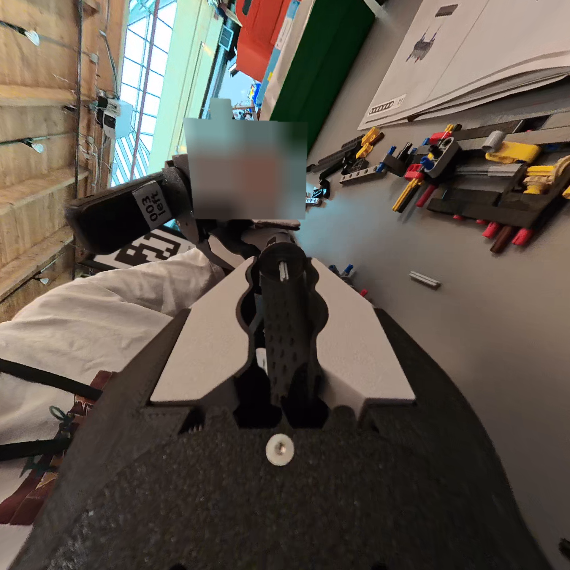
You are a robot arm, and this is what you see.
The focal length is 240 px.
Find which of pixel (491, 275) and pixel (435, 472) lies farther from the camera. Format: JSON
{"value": "pixel (491, 275)"}
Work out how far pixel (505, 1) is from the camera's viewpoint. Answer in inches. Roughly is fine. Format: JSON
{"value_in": 7}
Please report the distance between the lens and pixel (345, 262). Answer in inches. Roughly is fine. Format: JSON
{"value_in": 10}
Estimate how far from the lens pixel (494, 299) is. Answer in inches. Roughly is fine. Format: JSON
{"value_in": 5}
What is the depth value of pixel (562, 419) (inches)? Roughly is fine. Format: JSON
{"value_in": 4}
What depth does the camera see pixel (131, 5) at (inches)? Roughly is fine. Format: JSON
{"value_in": 174}
